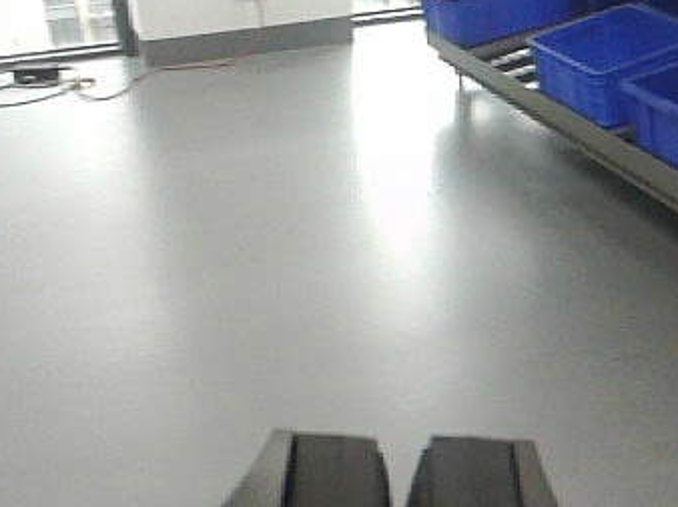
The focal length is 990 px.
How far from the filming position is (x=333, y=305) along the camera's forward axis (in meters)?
2.11

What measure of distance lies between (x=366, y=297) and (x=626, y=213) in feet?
2.36

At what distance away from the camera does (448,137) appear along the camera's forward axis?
3.02m

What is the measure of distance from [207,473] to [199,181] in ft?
4.50

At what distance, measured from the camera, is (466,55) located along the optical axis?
303.0 cm

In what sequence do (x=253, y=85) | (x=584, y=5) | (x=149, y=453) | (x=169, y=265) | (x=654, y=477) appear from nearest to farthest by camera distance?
(x=654, y=477) → (x=149, y=453) → (x=169, y=265) → (x=584, y=5) → (x=253, y=85)

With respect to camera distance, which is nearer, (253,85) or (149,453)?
(149,453)

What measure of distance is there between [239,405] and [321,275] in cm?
52.0

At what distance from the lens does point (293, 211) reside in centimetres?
260.5

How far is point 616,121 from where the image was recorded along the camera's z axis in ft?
7.46

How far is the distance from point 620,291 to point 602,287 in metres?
0.04

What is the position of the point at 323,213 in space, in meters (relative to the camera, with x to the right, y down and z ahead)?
(-0.037, -0.103, 2.573)

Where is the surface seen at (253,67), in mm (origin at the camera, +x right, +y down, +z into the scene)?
(-330, -730, 3958)

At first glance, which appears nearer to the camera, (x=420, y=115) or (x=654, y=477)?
(x=654, y=477)

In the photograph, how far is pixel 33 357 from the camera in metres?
2.03

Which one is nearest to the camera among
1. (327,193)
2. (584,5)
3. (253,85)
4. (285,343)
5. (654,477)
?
(654,477)

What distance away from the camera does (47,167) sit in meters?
3.08

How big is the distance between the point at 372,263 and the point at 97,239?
0.74 m

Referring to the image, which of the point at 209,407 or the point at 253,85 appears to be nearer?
the point at 209,407

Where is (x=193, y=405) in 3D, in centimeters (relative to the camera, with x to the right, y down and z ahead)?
(-26.1, 27.6, 180.5)

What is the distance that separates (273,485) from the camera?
112 mm

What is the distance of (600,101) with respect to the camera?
2.26 m

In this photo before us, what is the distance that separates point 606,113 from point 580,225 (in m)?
0.27
